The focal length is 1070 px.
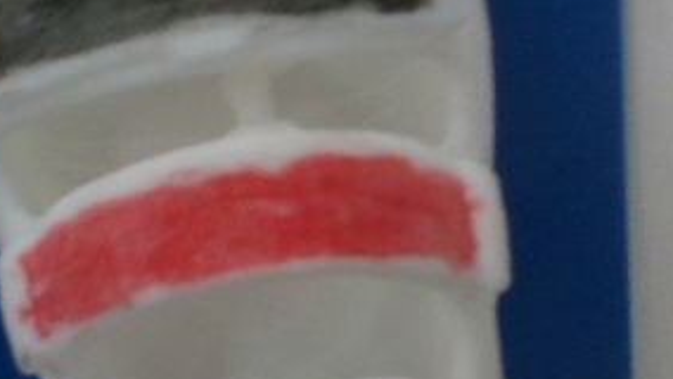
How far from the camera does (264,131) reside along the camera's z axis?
90 millimetres

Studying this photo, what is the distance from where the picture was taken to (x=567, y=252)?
135 millimetres

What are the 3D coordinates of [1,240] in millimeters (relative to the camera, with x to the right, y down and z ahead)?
(-31, 5, 97)

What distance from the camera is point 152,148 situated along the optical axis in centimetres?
9.1

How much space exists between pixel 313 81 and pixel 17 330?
0.03 m

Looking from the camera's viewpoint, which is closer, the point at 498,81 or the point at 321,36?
the point at 321,36

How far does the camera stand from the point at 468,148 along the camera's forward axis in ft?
0.40

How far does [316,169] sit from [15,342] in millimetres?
31

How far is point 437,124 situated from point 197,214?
0.03 metres

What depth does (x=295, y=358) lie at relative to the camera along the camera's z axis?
0.09 m

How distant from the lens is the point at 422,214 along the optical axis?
0.295ft

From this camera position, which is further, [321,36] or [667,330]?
[667,330]

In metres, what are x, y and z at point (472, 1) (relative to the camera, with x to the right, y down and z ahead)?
(0.015, -0.021, 0.120)

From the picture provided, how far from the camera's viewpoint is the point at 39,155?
91 millimetres

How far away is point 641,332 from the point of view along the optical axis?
13.9 cm
